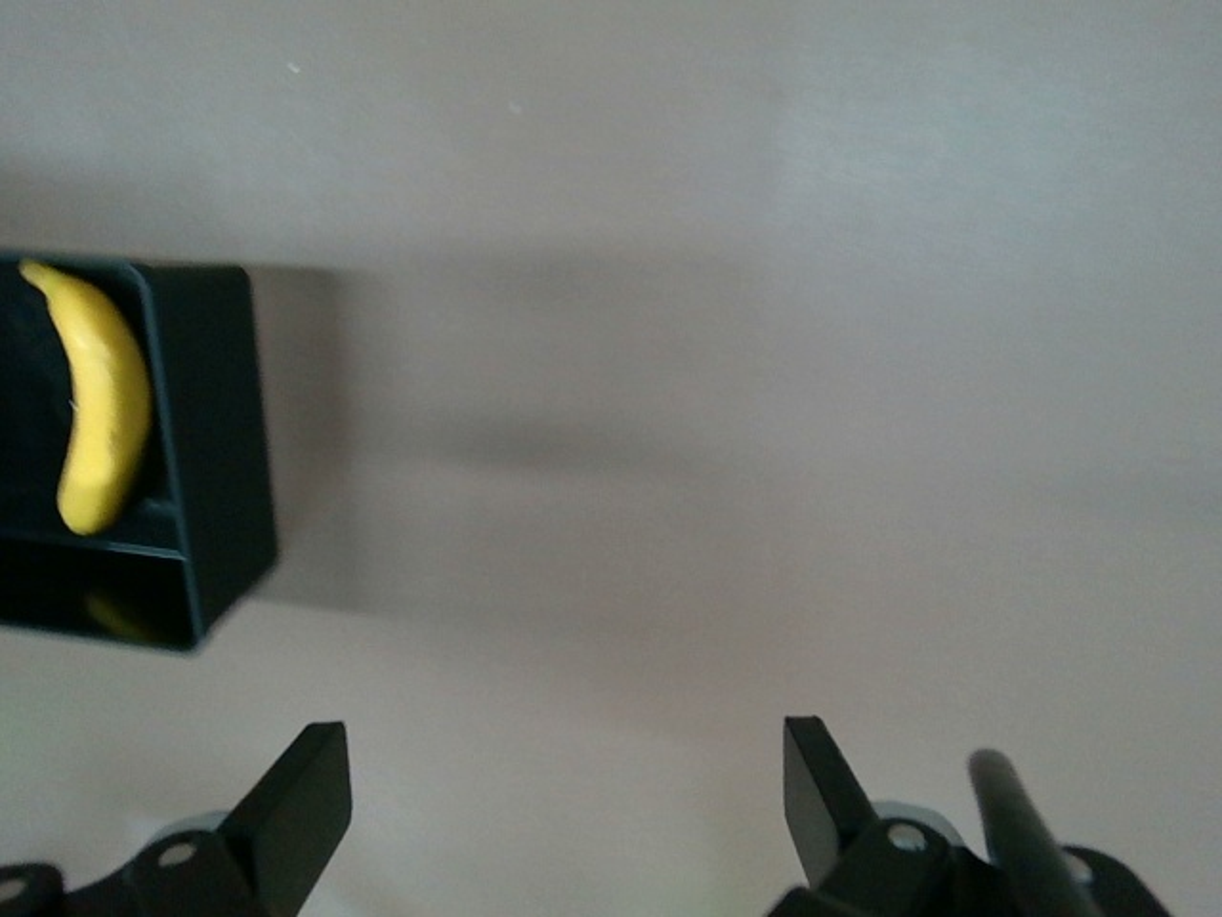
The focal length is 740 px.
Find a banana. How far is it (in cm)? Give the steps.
Pixel: (111, 392)
Opposite edges: (76, 279), (116, 520)
Size in the image = sqrt((116 - 76)^2 + (520 - 279)^2) = 244 px
True size ≈ 16.3 cm
Depth = focal length * true size / size in the image = 740 * 16.3 / 244 = 49.4 cm
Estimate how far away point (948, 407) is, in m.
0.43
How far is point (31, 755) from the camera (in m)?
0.67
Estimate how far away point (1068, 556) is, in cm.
45.2
